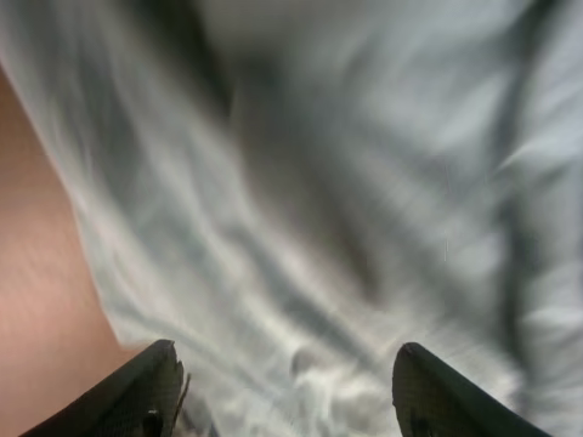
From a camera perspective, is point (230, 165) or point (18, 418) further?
point (18, 418)

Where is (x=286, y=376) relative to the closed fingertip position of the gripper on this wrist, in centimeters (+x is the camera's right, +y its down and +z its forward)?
(-0.1, 3.3, 7.3)

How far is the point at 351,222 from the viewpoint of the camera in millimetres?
135

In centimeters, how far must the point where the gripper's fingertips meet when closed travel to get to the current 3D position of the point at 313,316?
5.9

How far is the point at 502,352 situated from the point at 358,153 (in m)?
0.092

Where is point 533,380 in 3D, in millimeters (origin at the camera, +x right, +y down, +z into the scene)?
(91, 61, 148)

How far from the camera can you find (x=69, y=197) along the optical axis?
0.151 m

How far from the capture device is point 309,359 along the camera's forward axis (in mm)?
162

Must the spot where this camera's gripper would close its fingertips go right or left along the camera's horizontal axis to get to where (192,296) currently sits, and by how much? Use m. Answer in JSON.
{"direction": "left", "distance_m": 0.039}

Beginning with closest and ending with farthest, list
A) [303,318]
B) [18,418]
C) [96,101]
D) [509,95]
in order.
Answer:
1. [509,95]
2. [96,101]
3. [303,318]
4. [18,418]

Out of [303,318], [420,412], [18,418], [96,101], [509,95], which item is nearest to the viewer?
[420,412]

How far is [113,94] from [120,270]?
7.0 cm

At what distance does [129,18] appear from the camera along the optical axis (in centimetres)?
12.0

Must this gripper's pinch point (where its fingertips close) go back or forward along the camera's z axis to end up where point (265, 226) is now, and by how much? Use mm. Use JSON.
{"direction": "forward", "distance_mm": 46}

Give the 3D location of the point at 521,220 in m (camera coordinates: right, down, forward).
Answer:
(0.073, 0.001, 0.125)

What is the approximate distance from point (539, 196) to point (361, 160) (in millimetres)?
55

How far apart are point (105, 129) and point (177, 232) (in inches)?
1.76

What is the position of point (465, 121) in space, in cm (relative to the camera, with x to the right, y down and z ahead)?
(5.1, -2.8, 11.6)

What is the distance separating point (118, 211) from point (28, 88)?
0.172ft

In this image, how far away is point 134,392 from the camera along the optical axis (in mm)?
69

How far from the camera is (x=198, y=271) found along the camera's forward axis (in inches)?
6.07

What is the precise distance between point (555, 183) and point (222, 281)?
0.385 feet

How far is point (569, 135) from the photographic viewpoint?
11.3cm

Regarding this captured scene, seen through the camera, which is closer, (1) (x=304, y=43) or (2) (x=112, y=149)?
(1) (x=304, y=43)

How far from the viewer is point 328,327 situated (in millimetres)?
154

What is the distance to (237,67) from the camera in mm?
121
